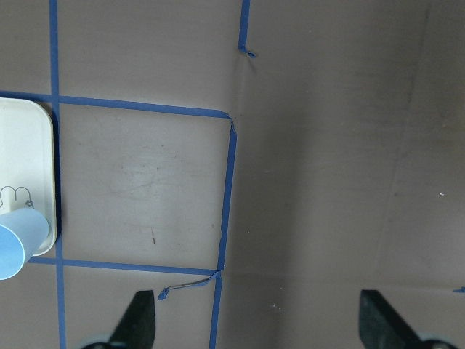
Would a 0.5 metres advance of the TCP along its approach vector fall short of the cup near (23, 227)?
1: Yes
2: No
2
I need to line up with the cup near (23, 227). How far sideways?
1: right by 0.280 metres
2: left by 0.280 metres
2
